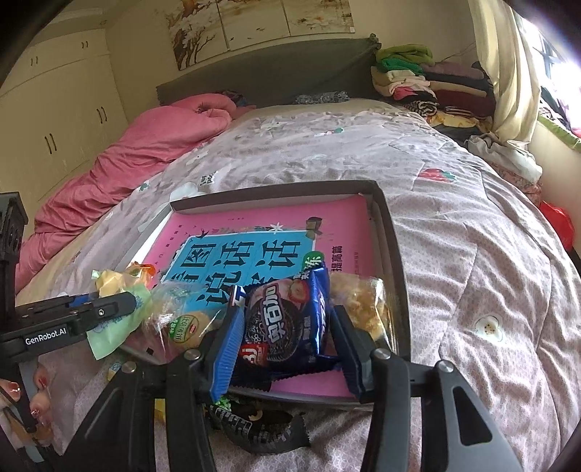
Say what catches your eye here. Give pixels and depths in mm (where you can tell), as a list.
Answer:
- clear popcorn-like packet (363,301)
- shallow grey box (394,254): 160 mm
- dark packet (254,425): 91 mm
- blue Oreo packet (287,320): 105 mm

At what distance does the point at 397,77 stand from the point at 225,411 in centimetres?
174.9

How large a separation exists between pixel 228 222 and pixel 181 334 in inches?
6.74

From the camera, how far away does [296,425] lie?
89 millimetres

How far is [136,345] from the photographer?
0.158 m

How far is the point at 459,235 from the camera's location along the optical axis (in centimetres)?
18.7

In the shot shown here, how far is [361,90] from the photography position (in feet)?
4.555

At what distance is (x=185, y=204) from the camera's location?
31.1 centimetres

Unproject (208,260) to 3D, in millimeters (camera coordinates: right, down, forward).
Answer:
(-87, 7, 235)

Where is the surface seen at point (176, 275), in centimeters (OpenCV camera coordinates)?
(-12.5, 2.4, 22.9)

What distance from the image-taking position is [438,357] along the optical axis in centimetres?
12.1

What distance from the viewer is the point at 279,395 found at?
10.0 cm

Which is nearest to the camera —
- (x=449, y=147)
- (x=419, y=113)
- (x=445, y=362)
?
(x=445, y=362)

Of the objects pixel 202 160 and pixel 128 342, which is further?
pixel 202 160

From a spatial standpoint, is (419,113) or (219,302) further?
(419,113)

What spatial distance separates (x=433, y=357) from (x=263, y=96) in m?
2.049

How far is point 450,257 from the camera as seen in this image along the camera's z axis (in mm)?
173

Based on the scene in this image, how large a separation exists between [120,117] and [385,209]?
3.141 meters
